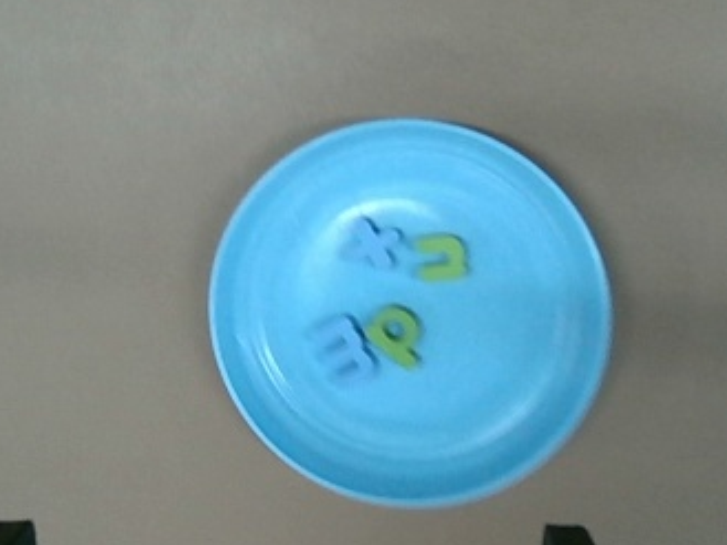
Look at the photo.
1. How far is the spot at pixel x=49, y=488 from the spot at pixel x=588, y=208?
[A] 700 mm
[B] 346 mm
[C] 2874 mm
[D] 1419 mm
B
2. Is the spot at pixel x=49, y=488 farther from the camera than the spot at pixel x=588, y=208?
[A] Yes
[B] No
A
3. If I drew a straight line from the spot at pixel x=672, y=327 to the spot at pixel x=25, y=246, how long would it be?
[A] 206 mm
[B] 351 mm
B
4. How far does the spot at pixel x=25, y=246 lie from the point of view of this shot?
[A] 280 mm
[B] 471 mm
B
